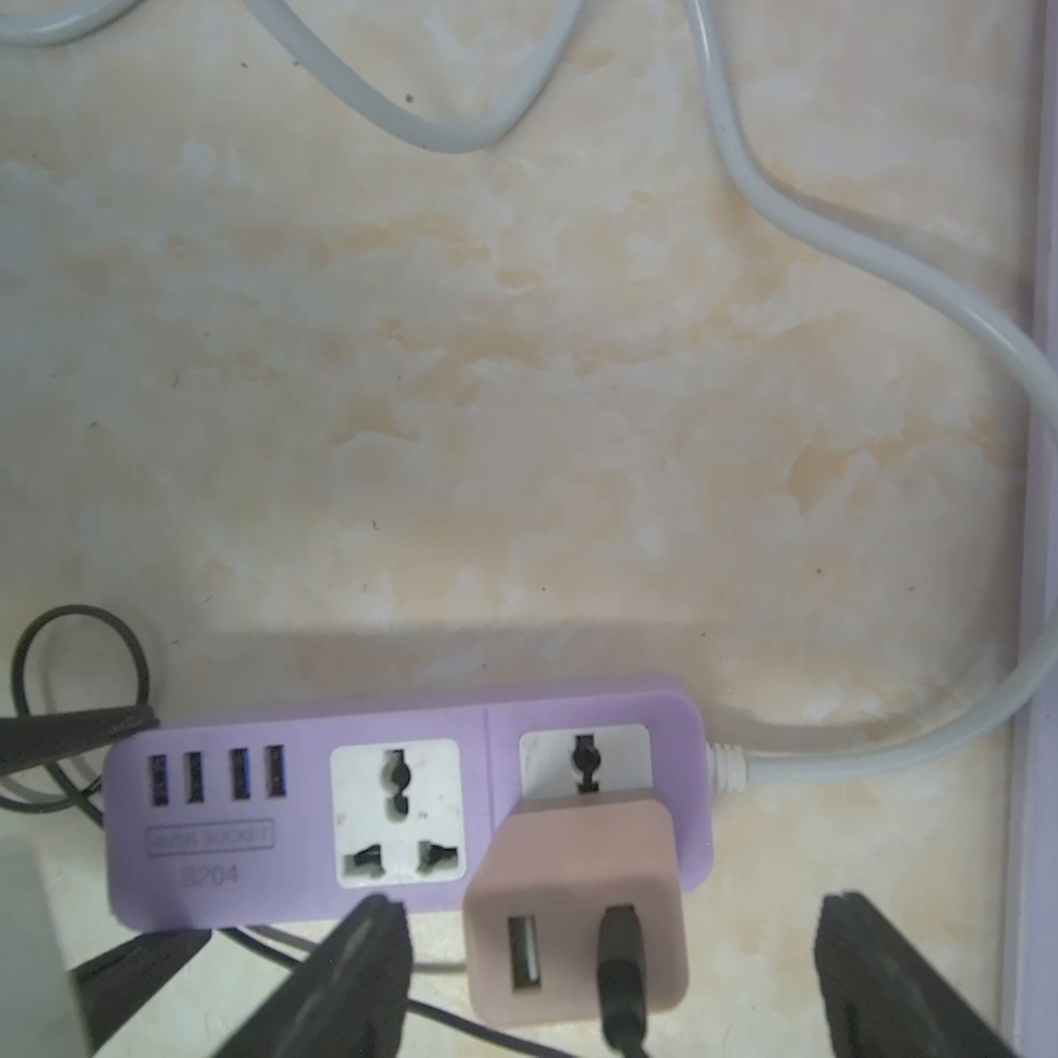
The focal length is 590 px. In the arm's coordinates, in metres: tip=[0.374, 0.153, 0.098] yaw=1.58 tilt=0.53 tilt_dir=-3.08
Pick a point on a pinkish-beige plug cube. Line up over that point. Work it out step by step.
Pinkish-beige plug cube: at (573, 850)
Where the gripper would land: (621, 798)
Error right in the image ≈ -0.009 m
Error up in the image ≈ -0.006 m
Image right, in the arm's axes = (cos(yaw), sin(yaw)) = (cos(1.58), sin(1.58)) = (-0.009, 1.000)
Image up, in the arm's axes = (-sin(yaw), cos(yaw)) = (-1.000, -0.009)
Move = error right × image right + error up × image up = -0.009 × (-0.009, 1.000) + (-0.006) × (-1.000, -0.009) = (0.006, -0.009) m
Goal = tip + move = (0.374, 0.153) + (0.006, -0.009) = (0.380, 0.144) m
Length of the move = √(0.006² + (-0.009)²) = 0.011 m
Already lined up (within 0.02 m)? 0.011 < 0.02, so yes
